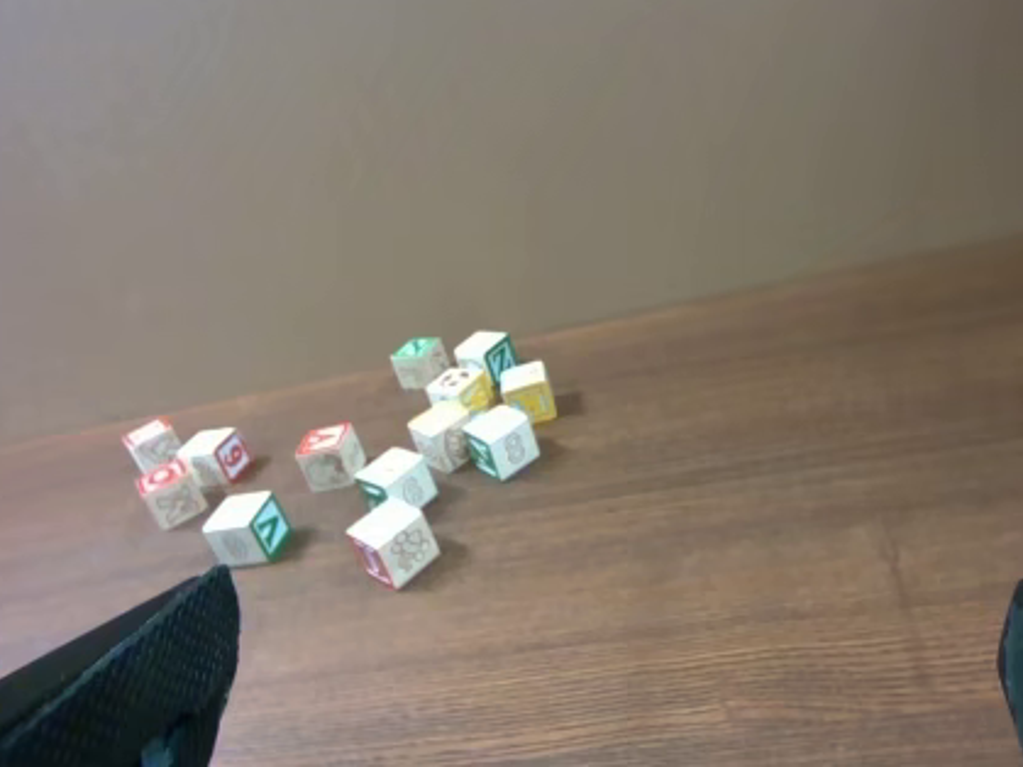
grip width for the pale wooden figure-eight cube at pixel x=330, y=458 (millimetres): 39
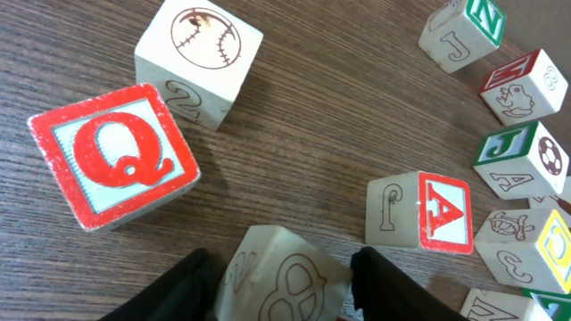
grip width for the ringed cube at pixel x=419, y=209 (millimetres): 29
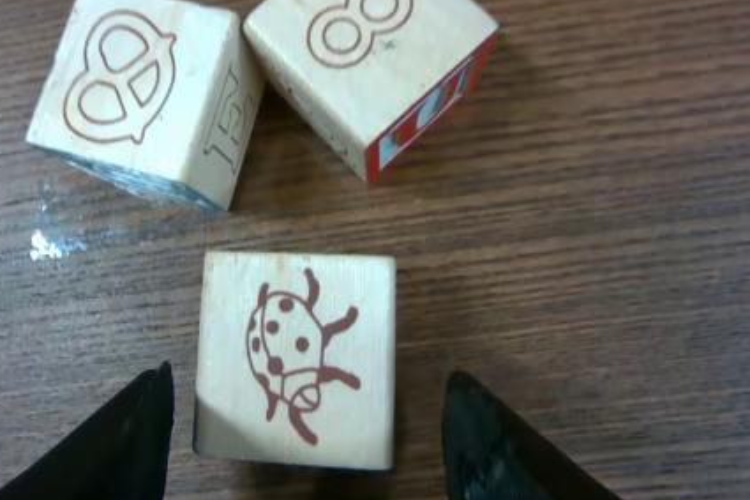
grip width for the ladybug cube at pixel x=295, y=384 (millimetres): 29
